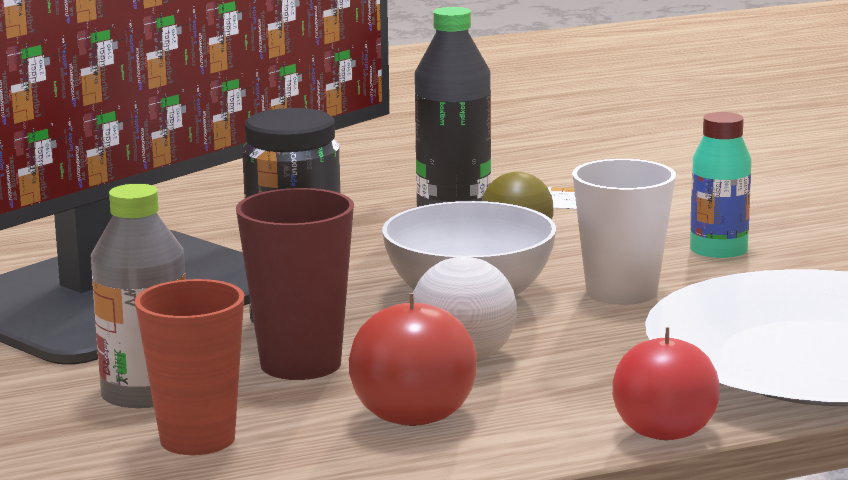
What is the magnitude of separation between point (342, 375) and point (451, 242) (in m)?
0.21

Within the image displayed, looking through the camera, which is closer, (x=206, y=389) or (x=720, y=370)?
(x=206, y=389)

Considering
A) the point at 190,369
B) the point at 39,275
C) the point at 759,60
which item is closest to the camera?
the point at 190,369

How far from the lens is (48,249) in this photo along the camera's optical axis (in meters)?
1.56

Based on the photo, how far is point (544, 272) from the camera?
4.913ft

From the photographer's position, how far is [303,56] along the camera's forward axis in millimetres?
1542

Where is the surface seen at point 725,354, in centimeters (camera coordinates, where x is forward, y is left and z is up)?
(133.1, -20.1, -7.6)

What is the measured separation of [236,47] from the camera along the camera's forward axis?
1.49 meters

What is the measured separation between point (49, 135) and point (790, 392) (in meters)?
0.53

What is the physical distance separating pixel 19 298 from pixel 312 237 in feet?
0.91

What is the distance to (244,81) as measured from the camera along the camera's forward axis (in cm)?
150.2

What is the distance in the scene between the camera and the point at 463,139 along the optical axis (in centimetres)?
159.8

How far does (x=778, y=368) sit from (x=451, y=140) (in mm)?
394

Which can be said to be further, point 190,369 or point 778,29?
point 778,29

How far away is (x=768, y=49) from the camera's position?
214.3cm

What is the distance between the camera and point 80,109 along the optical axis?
1393 millimetres

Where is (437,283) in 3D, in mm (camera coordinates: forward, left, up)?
(1303, -9, -28)
